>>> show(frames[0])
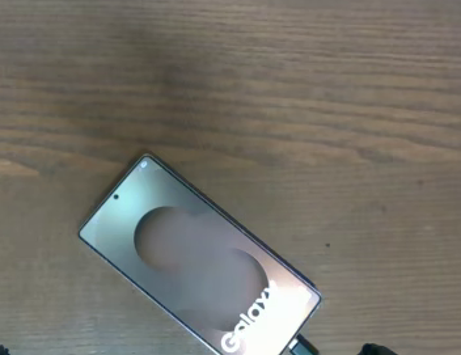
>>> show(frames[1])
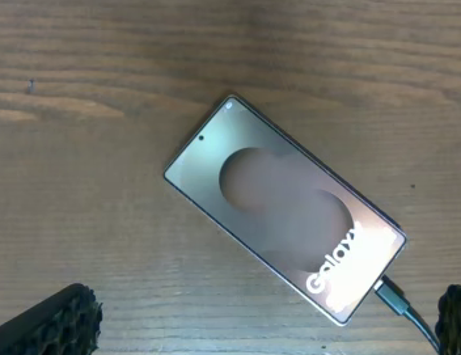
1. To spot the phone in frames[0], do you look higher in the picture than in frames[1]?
No.
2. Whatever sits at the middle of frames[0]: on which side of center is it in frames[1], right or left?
Right.
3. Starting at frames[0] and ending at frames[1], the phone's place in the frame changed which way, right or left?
Right.
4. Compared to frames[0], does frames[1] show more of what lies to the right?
No.
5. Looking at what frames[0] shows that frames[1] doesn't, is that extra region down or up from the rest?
Up.
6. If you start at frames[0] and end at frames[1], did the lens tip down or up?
Down.
